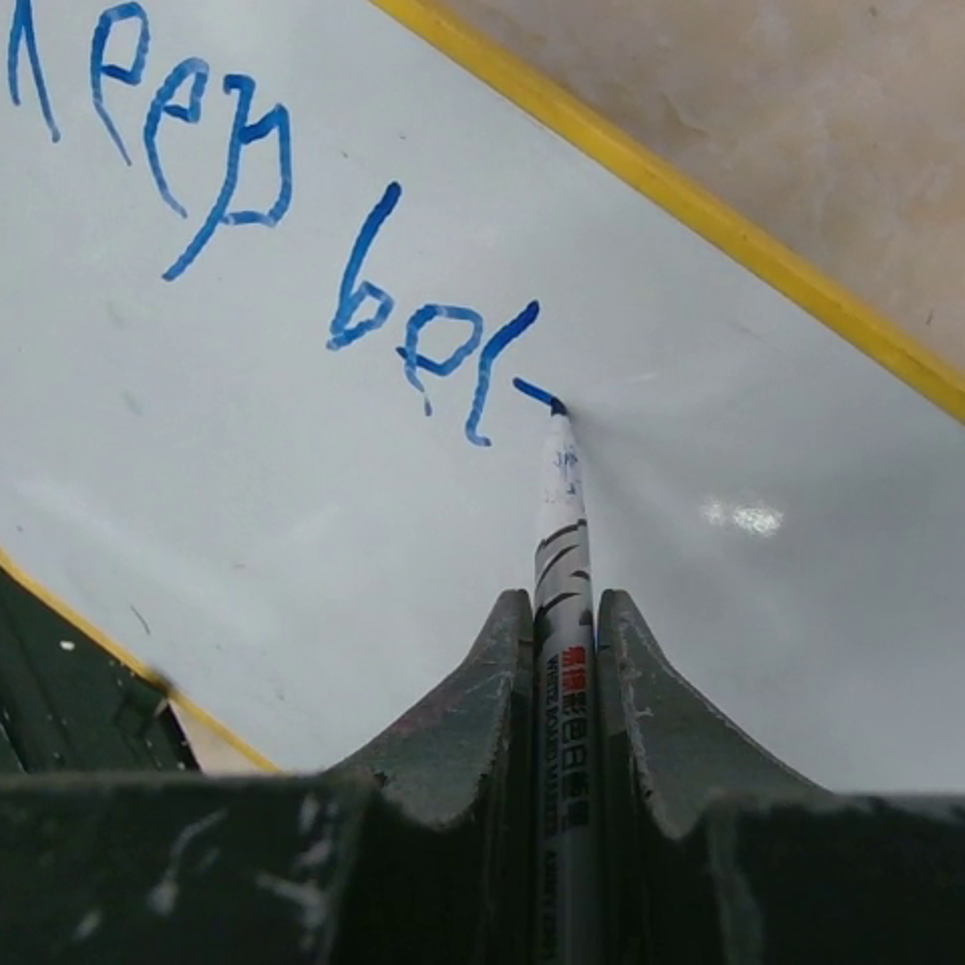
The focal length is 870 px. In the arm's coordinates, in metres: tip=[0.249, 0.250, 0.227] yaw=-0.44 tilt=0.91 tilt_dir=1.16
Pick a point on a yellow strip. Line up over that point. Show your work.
Yellow strip: pixel (513, 79)
Spot straight below the gripper: (600, 559)
Gap right in the image: about -0.013 m
Gap up in the image: about 0.095 m
Image right, in the arm's axes = (cos(yaw), sin(yaw)) = (cos(-0.44), sin(-0.44)) = (0.905, -0.426)
Image up, in the arm's axes = (-sin(yaw), cos(yaw)) = (0.426, 0.905)
Move = gap right * image right + gap up * image up = -0.013 * (0.905, -0.426) + 0.095 * (0.426, 0.905) = (0.029, 0.092) m
New position = tip + move = (0.249, 0.250) + (0.029, 0.092) = (0.278, 0.342) m
Length of the move = sqrt(0.029^2 + 0.092^2) = 0.096 m
Already lined up (within 0.02 m)? 0.096 >= 0.02, so no
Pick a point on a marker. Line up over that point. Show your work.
Marker: pixel (565, 674)
Spot straight below the gripper: (600, 559)
Gap right in the image: about 0.000 m
Gap up in the image: about -0.003 m
Image right, in the arm's axes = (cos(yaw), sin(yaw)) = (cos(-0.44), sin(-0.44)) = (0.905, -0.426)
Image up, in the arm's axes = (-sin(yaw), cos(yaw)) = (0.426, 0.905)
Move = gap right * image right + gap up * image up = 0.000 * (0.905, -0.426) + (-0.003) * (0.426, 0.905) = (-0.001, -0.003) m
New position = tip + move = (0.249, 0.250) + (-0.001, -0.003) = (0.248, 0.247) m
Length of the move = sqrt((-0.001)^2 + (-0.003)^2) = 0.003 m
Already lined up (within 0.02 m)? 0.003 < 0.02, so yes
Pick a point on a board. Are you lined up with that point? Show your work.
Board: pixel (318, 240)
Spot straight below the gripper: (600, 559)
Gap right in the image: about -0.061 m
Gap up in the image: about 0.077 m
Image right, in the arm's axes = (cos(yaw), sin(yaw)) = (cos(-0.44), sin(-0.44)) = (0.905, -0.426)
Image up, in the arm's axes = (-sin(yaw), cos(yaw)) = (0.426, 0.905)
Move = gap right * image right + gap up * image up = -0.061 * (0.905, -0.426) + 0.077 * (0.426, 0.905) = (-0.022, 0.096) m
New position = tip + move = (0.249, 0.250) + (-0.022, 0.096) = (0.227, 0.346) m
Length of the move = sqrt((-0.022)^2 + 0.096^2) = 0.098 m
Lined up (within 0.02 m)? 0.098 >= 0.02, so no
